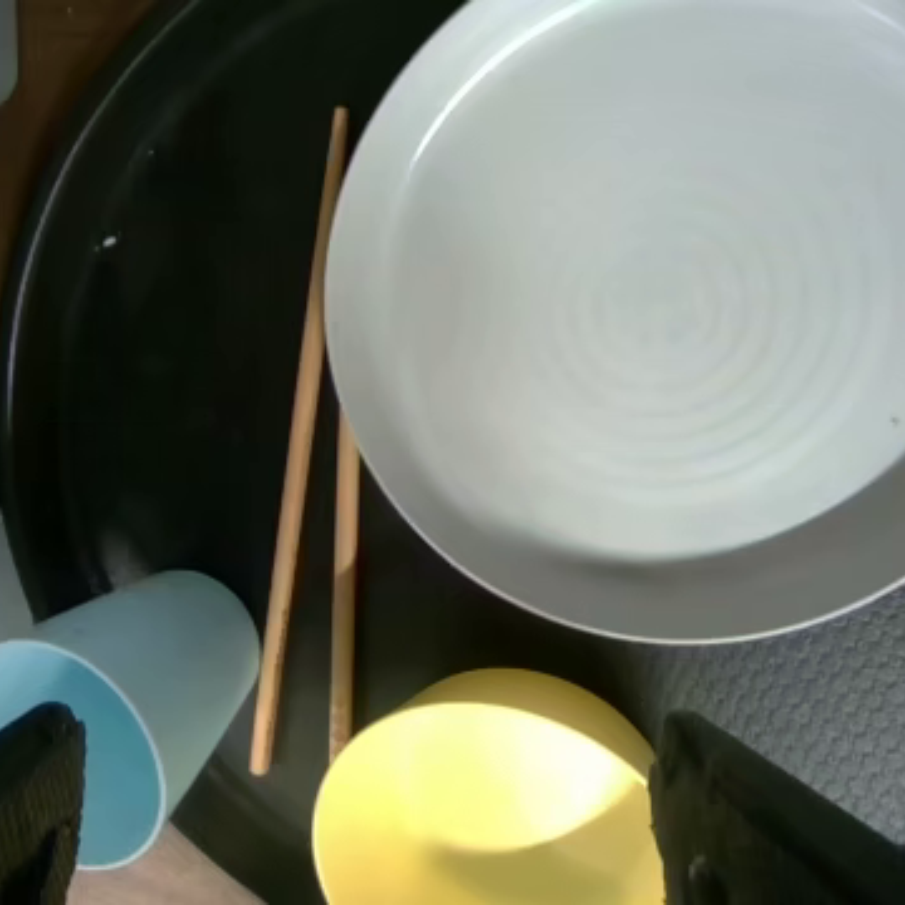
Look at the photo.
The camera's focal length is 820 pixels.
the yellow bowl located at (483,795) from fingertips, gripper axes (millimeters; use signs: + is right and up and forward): (+42, -158, +138)
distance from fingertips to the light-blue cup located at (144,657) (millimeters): 164
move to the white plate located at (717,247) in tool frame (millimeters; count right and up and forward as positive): (+95, +30, +152)
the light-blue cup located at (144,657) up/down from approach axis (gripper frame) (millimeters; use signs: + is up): -86
